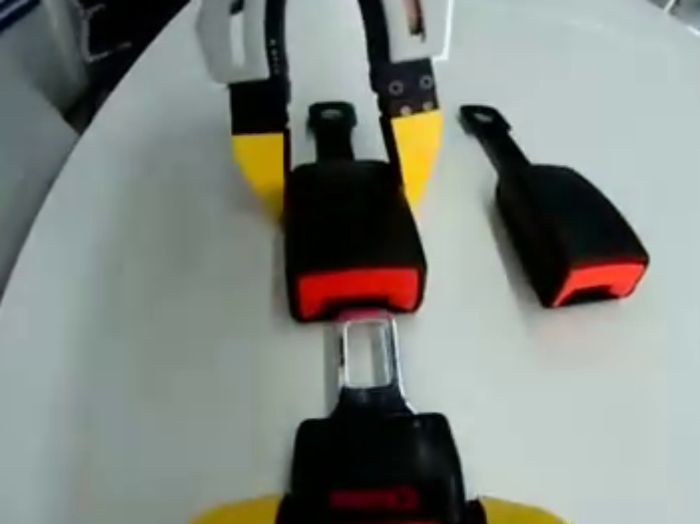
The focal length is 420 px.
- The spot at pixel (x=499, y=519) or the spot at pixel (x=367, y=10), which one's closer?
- The spot at pixel (x=499, y=519).
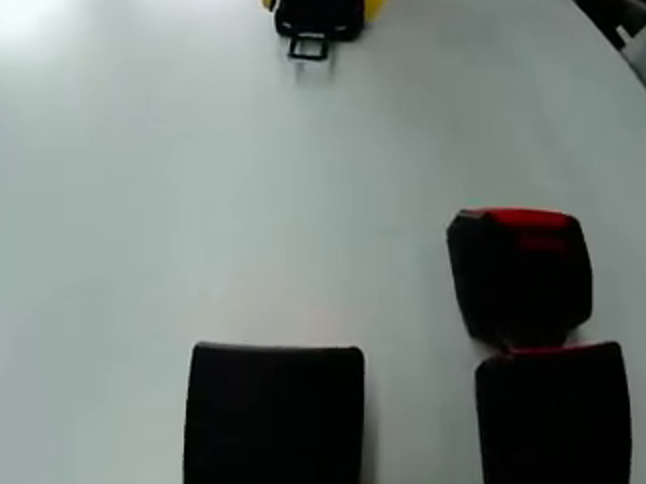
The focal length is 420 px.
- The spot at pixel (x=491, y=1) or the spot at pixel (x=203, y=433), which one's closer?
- The spot at pixel (x=203, y=433).
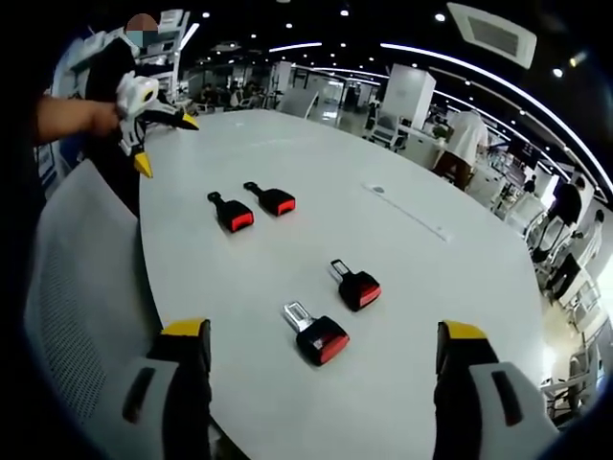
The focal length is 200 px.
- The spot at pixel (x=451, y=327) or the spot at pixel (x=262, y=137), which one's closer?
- The spot at pixel (x=451, y=327).
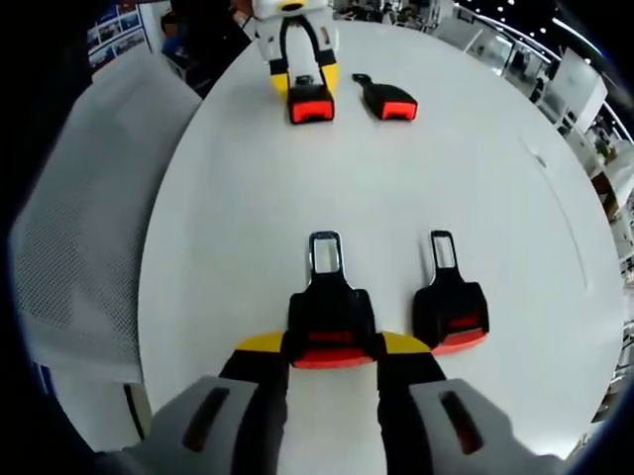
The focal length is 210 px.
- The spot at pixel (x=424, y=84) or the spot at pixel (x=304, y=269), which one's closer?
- The spot at pixel (x=304, y=269).
